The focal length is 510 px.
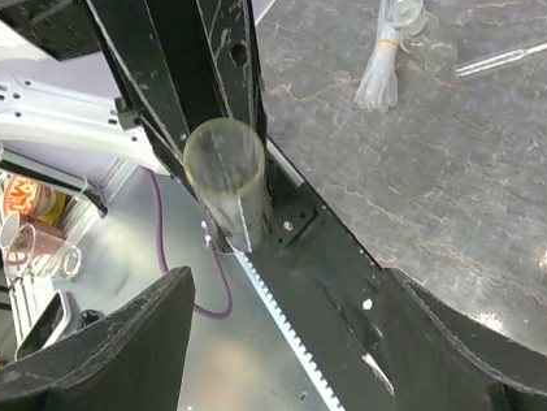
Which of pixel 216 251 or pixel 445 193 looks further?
pixel 216 251

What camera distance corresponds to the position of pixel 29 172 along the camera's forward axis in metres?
0.808

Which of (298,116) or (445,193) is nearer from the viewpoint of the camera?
(445,193)

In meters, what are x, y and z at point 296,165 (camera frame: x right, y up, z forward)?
(0.029, 0.049, 0.627)

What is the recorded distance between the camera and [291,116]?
25.97 inches

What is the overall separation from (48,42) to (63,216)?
0.684m

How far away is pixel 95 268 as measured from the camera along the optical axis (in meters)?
0.834

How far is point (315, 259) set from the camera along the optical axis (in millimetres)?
561

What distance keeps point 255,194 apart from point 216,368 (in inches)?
17.03

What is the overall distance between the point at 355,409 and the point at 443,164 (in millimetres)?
251

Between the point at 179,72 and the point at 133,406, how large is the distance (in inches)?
6.17

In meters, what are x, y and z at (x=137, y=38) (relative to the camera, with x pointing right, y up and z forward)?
(-0.054, 0.067, 0.205)

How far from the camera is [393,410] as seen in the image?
0.452 metres

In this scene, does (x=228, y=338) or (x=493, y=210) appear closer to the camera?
(x=493, y=210)

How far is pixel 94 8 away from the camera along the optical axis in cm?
19.6

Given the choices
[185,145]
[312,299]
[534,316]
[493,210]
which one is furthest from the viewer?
[312,299]

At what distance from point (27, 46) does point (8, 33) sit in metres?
0.014

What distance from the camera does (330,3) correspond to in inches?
26.79

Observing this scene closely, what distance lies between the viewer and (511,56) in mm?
488

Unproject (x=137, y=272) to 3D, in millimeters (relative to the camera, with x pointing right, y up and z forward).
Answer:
(-202, -99, 761)

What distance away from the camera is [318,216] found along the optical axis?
0.577m

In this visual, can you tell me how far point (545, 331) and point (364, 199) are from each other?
220 millimetres

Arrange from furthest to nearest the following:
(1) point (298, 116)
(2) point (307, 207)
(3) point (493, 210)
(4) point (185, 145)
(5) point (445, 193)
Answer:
(1) point (298, 116) → (2) point (307, 207) → (5) point (445, 193) → (3) point (493, 210) → (4) point (185, 145)
